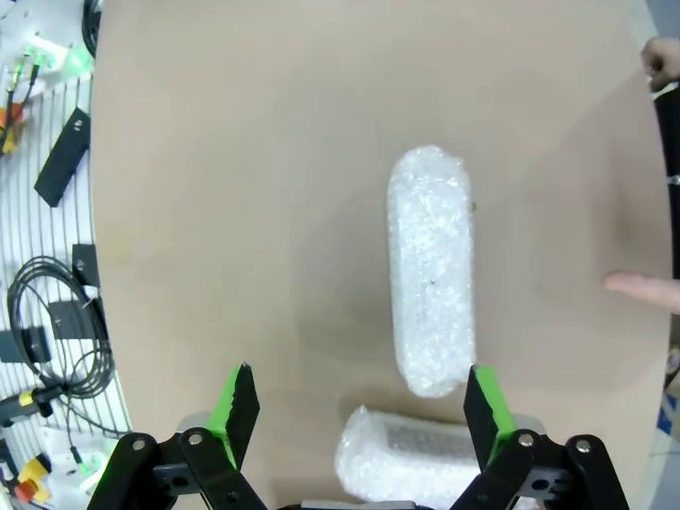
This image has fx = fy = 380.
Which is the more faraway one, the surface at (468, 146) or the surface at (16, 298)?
Looks like the surface at (16, 298).
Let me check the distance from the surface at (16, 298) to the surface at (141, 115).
About 42.3 cm.
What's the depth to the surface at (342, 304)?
That's 32.5 cm.
